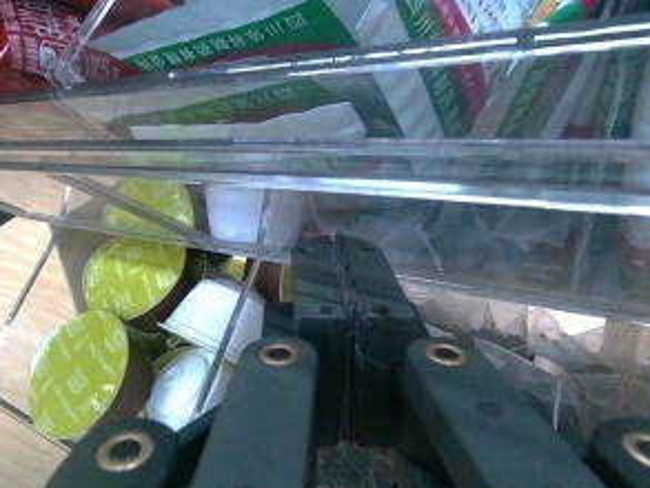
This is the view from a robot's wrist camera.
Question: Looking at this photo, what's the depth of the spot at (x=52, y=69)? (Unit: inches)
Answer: 4.4 in.

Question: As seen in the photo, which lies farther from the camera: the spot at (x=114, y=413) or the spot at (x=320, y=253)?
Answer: The spot at (x=114, y=413).

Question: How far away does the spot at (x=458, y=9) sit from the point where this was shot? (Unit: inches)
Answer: 3.6 in.

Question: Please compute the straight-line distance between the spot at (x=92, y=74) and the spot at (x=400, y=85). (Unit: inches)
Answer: 3.1 in.

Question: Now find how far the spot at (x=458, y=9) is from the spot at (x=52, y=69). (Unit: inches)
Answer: 3.6 in.

